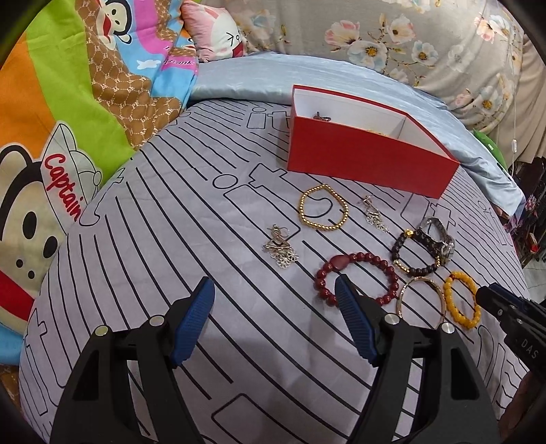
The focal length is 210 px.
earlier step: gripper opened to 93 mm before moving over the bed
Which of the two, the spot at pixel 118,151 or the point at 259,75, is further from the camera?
The point at 259,75.
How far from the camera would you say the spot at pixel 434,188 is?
220 mm.
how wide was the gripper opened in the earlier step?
93 mm
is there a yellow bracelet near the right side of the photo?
yes, there's a yellow one over on the right.
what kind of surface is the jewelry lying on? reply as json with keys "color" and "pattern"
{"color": "white or light grey", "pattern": "thin dark stripes"}
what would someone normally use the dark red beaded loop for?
wearing as jewelry, like a bracelet
